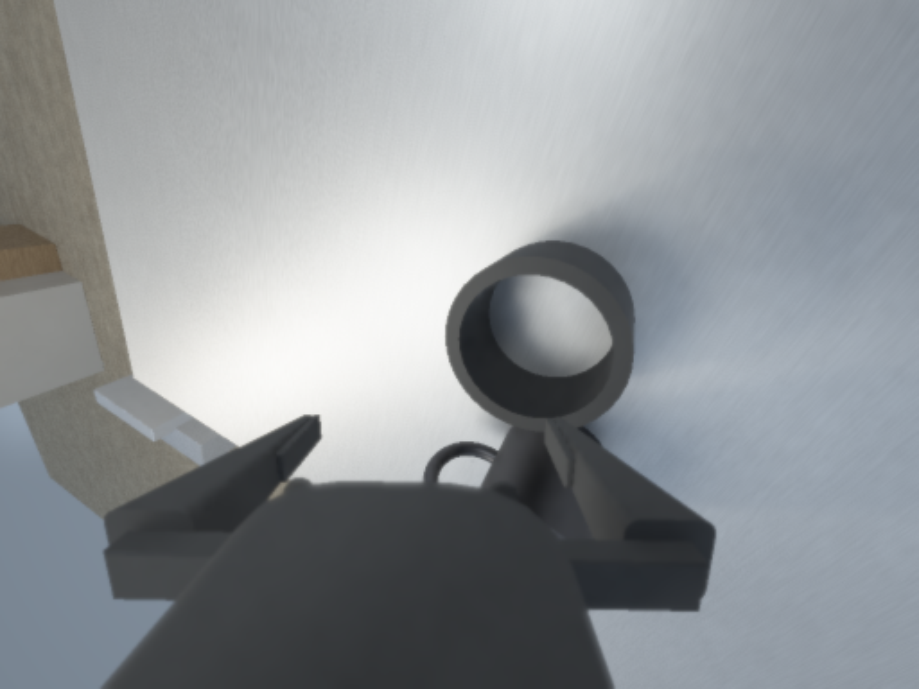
### how should the end effector move to reach the point at 729,29, relative to itself
[millimeters]
115 millimetres right, 145 millimetres up, 56 millimetres forward

### Pick whichever of the roll of tape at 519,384 and the point at 722,393 is closer to the fingertips.
The roll of tape

### hmm, the point at 358,348... left of my hand or right?
Left

### Is the gripper going to be short of the point at 358,348 even after moving 81 millimetres in the direction it points?
Yes

